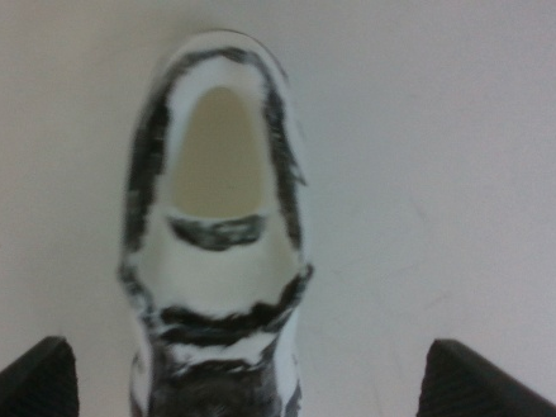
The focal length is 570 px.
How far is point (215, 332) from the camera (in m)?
0.146
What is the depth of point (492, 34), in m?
0.189
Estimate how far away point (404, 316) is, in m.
0.203
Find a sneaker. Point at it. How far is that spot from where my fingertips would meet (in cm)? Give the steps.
Where the fingertips would meet: at (248, 380), depth ~ 11.9 cm
Sneaker: at (217, 254), depth ~ 14.0 cm
Ahead = object depth - fingertip depth = 14.0 - 11.9 = 2.1 cm
Right of the fingertips ~ -0.7 cm
Down from the fingertips ~ -2.5 cm
Distance = sqrt(ahead**2 + right**2 + down**2) = sqrt(2.1**2 + (-0.7)**2 + (-2.5)**2) = 3.3 cm
